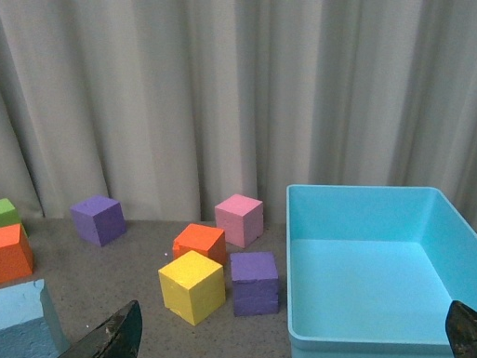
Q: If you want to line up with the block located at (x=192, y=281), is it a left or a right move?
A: I'd say left.
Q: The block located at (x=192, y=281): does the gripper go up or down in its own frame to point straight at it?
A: It's down in the gripper's frame.
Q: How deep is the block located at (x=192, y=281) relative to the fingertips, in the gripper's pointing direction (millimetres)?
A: I'd say 283 millimetres.
